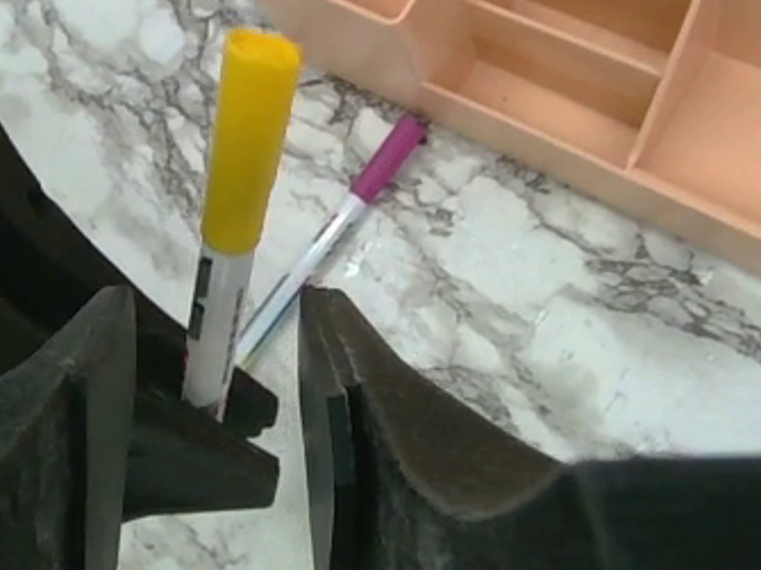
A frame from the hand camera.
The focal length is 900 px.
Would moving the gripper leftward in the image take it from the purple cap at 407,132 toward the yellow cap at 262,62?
yes
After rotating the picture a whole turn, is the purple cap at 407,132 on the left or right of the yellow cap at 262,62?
right
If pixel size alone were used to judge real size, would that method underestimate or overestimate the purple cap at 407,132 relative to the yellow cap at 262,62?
underestimate
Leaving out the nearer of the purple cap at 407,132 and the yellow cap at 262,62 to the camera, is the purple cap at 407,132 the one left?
yes
